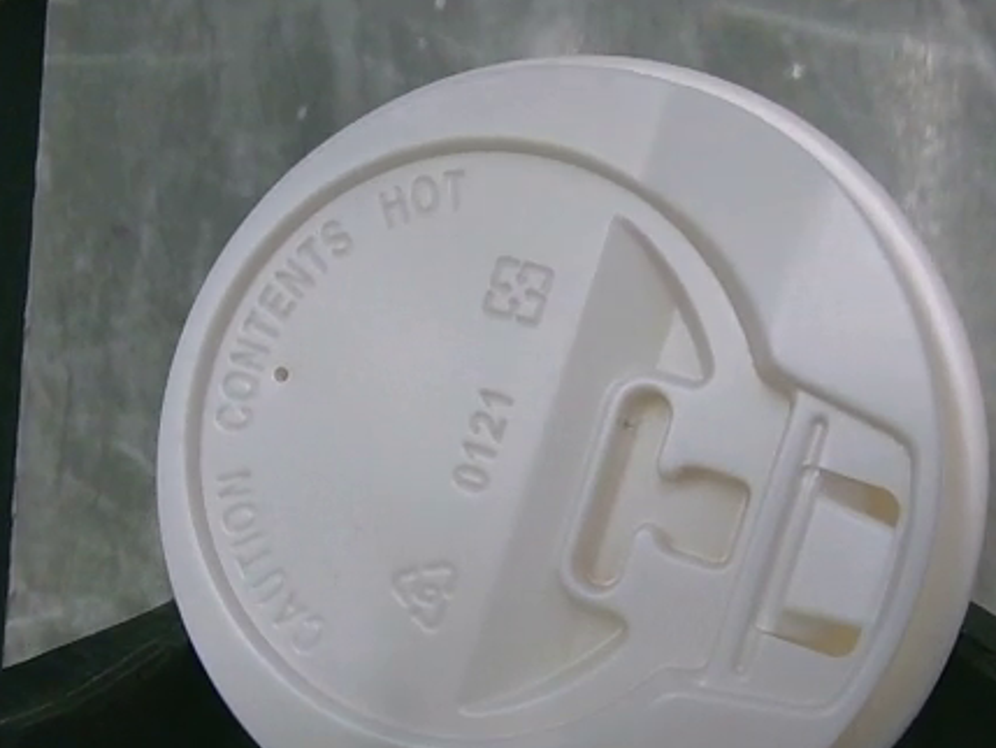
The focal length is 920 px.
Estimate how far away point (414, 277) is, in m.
0.092
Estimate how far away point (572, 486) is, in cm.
8.6
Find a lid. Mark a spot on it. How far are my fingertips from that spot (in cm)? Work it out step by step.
Where the fingertips would meet: at (580, 566), depth ≈ 14.9 cm
Lid: at (576, 458), depth ≈ 8.7 cm
Forward = object depth - fingertip depth = 8.7 - 14.9 = -6.2 cm
Right of the fingertips ≈ 0.2 cm
Down from the fingertips ≈ -1.8 cm
Distance = √(forward² + right² + down²) = √((-6.2)² + 0.2² + (-1.8)²) = 6.5 cm
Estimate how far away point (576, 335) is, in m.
0.088
